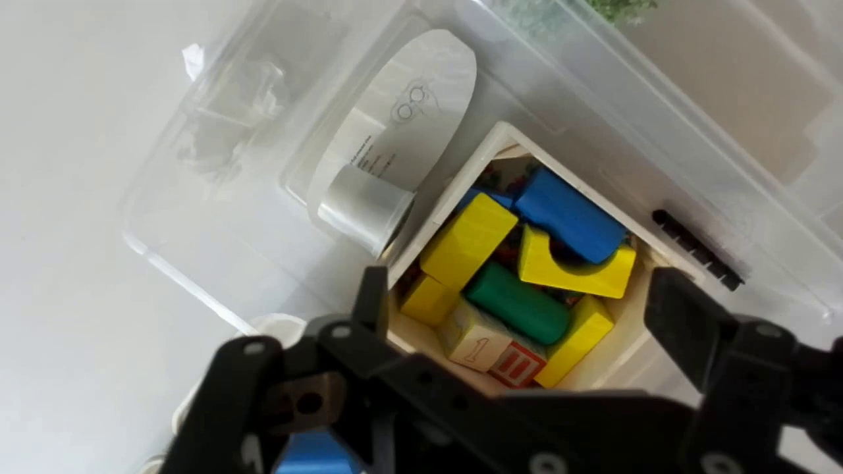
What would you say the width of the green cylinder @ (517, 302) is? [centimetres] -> Something like 2.9 centimetres.
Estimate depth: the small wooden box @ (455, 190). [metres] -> Its depth is about 0.252 metres.
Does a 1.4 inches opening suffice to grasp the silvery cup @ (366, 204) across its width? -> Nope.
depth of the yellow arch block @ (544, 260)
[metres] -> 0.284 metres.
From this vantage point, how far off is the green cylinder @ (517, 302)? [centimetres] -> Around 29.5 centimetres.
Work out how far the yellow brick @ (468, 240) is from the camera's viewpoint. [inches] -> It's roughly 11.3 inches from the lens.
